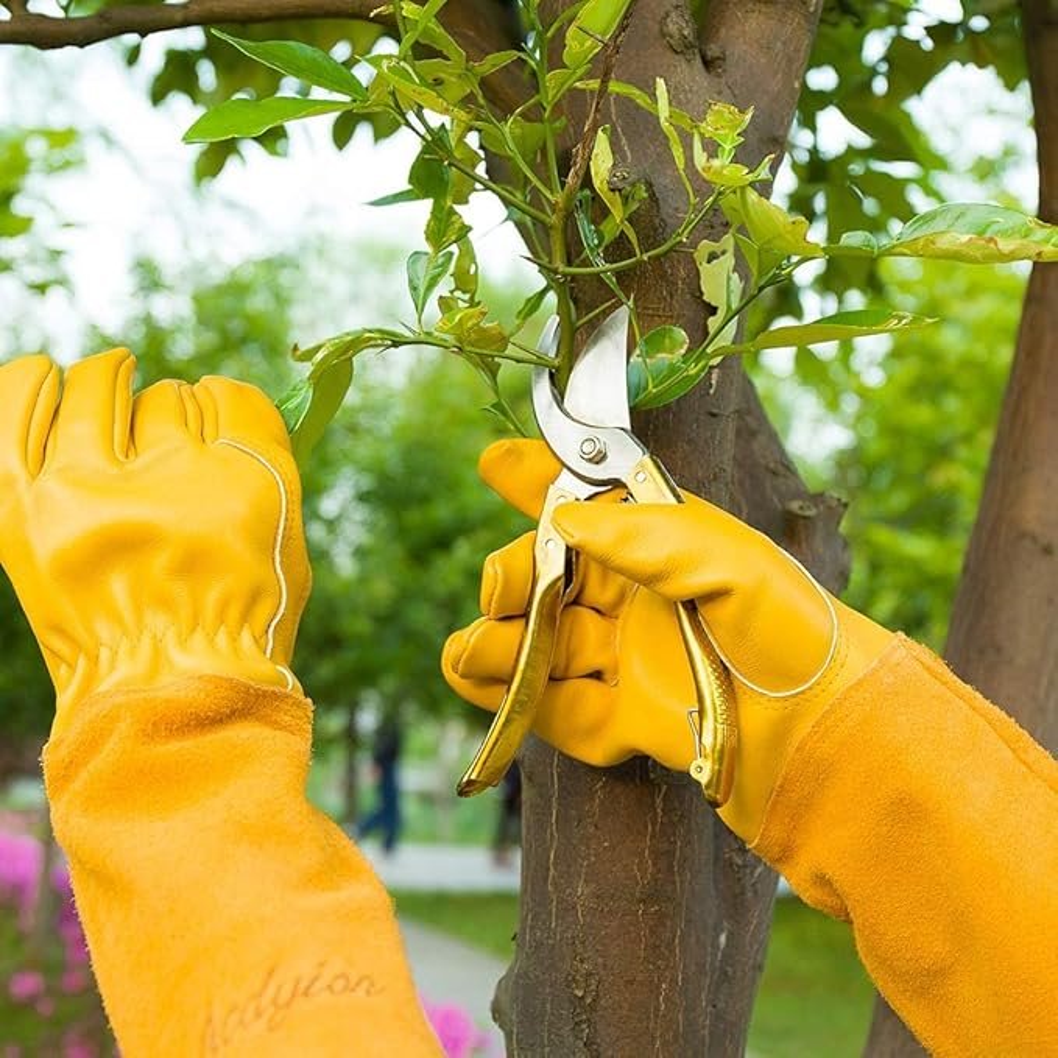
What's your best estimate of how long the pruning shears at (580, 479) is, in inches? Round it. -> ~8 in
Please, the length of the gold shear handle at (698, 658), in inches? Round it. -> ~5 in
In the real world, how wide is the leather gardening glove at (642, 631), in inches? Round it. -> ~6 in
